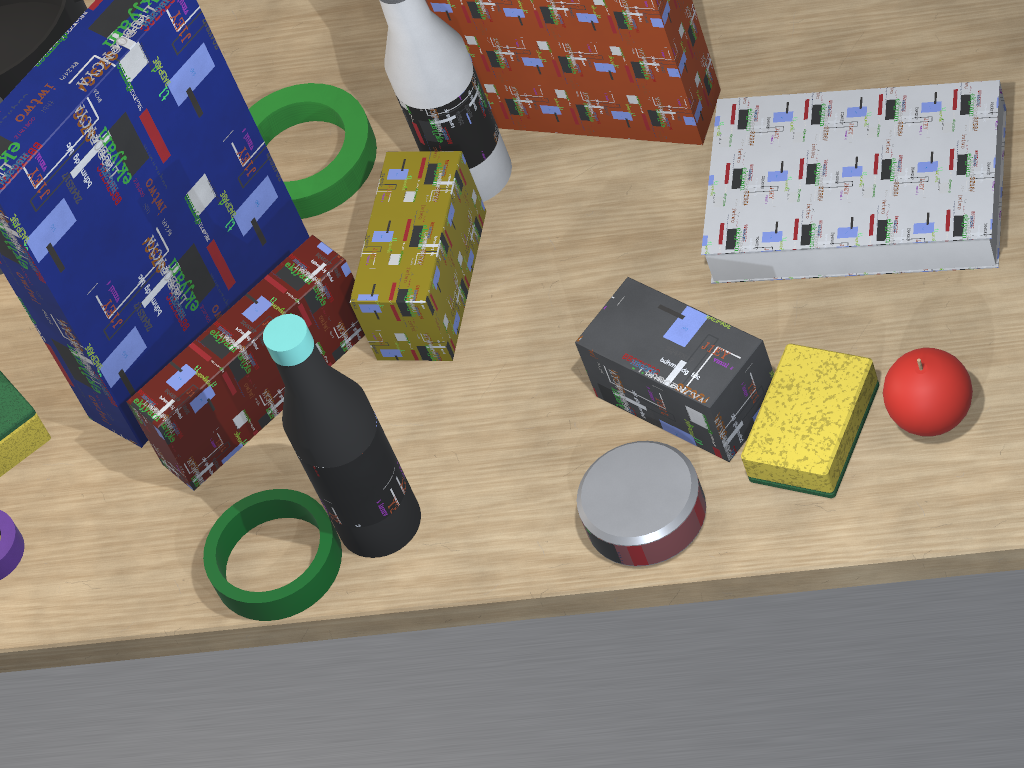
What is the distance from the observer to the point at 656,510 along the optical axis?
2.579 metres

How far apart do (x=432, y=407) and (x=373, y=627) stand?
0.174 metres

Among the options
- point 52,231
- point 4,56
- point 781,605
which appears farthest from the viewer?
point 781,605

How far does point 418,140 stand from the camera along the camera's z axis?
2773 millimetres

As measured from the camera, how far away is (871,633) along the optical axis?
3431 mm

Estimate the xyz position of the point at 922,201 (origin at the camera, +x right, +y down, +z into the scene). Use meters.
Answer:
(0.288, -0.128, 2.673)

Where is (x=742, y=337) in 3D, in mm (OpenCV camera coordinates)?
(158, -32, 2603)

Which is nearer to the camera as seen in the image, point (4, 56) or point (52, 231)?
point (52, 231)

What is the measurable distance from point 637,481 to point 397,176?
316 mm

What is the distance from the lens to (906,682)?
3.394m

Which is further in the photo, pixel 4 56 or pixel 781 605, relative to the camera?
pixel 781 605

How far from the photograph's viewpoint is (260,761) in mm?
3514

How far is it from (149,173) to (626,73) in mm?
359

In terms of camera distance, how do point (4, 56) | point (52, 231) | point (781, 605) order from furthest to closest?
point (781, 605)
point (4, 56)
point (52, 231)

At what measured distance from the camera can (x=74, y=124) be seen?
255.7 cm

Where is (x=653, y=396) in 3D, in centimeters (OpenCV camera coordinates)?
(9.7, 0.9, 262.3)

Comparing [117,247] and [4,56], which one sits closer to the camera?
[117,247]

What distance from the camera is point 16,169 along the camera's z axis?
253.4 cm

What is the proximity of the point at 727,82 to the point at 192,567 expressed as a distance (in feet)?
1.772

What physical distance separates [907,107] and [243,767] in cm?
110.0

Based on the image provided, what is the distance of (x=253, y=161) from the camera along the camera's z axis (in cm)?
273.0

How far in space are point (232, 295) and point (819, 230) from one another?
1.420 ft

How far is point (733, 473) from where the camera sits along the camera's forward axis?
262.4 centimetres
